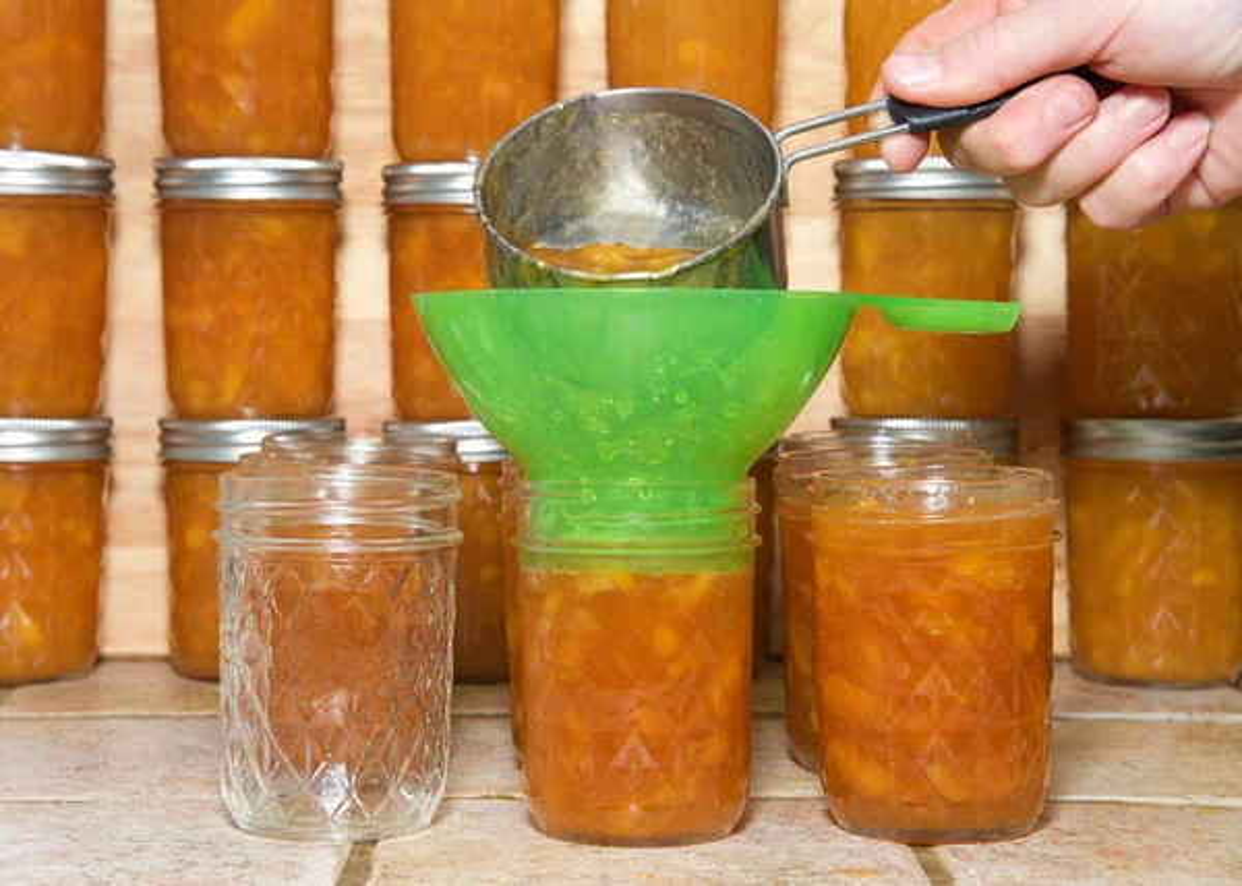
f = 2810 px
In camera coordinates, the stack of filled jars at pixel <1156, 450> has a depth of 102.7cm.
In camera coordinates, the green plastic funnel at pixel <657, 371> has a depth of 77.5cm.
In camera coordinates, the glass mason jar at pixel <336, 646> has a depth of 81.5cm.
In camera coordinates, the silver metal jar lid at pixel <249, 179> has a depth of 103.6cm.
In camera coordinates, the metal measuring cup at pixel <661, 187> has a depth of 85.1cm.
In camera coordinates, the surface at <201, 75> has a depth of 104.1cm.
